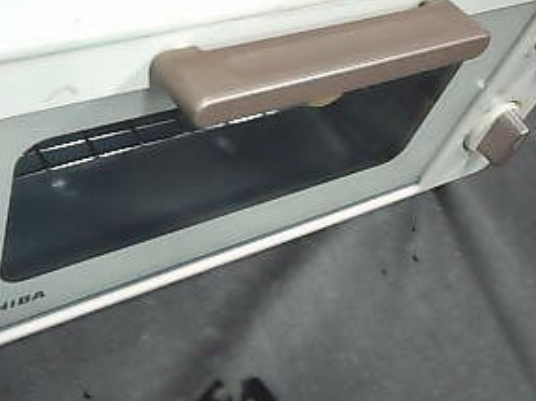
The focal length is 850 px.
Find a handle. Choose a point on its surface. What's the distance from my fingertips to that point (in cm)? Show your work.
Where the fingertips would meet: pixel (237, 373), depth ~ 13.3 cm
Handle: pixel (226, 84), depth ~ 26.3 cm
Ahead = object depth - fingertip depth = 26.3 - 13.3 = 13.0 cm
Right of the fingertips ~ -0.3 cm
Down from the fingertips ~ -6.3 cm
Straight-line distance = sqrt(ahead**2 + right**2 + down**2) = sqrt(13.0**2 + (-0.3)**2 + (-6.3)**2) = 14.4 cm
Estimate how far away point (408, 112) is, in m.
0.448
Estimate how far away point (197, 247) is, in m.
0.412
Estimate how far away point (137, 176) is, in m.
0.440
